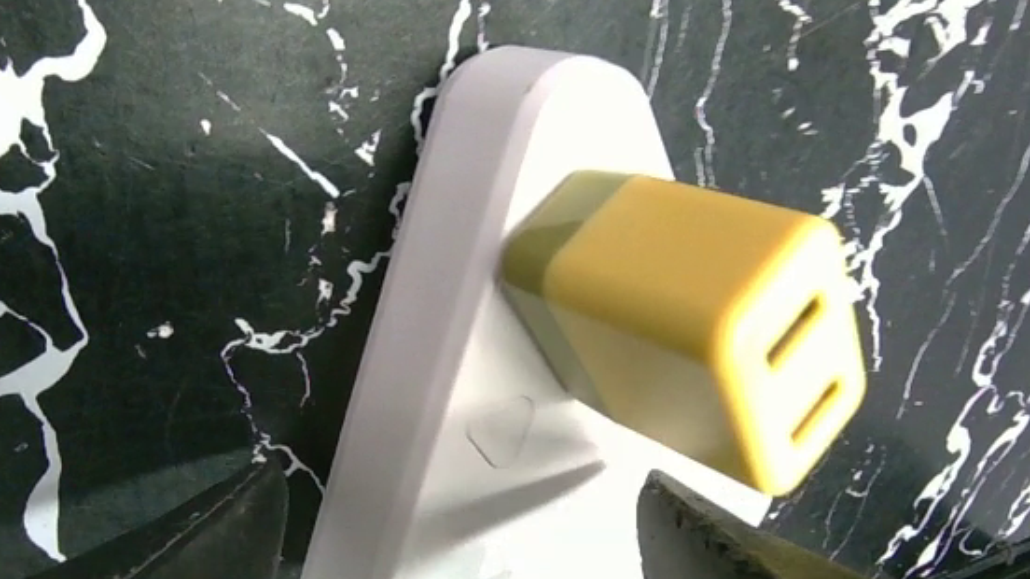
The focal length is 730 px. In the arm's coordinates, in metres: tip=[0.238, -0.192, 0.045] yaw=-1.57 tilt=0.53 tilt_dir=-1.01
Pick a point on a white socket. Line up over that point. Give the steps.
White socket: pixel (443, 492)
Where the gripper would land: (457, 477)
Error right in the image ~ -0.008 m
Error up in the image ~ 0.009 m (measured in the arm's xy plane; from this camera angle, the point appears below the landing spot)
Image right, in the arm's axes = (cos(yaw), sin(yaw)) = (cos(-1.57), sin(-1.57)) = (0.001, -1.000)
Image up, in the arm's axes = (-sin(yaw), cos(yaw)) = (1.000, 0.001)
Move = error right * image right + error up * image up = -0.008 * (0.001, -1.000) + 0.009 * (1.000, 0.001) = (0.009, 0.008) m
New position = tip + move = (0.238, -0.192) + (0.009, 0.008) = (0.247, -0.184) m
Length of the move = sqrt(0.009**2 + 0.008**2) = 0.012 m
Lined up before the move (within 0.02 m)? 0.012 < 0.02, so yes
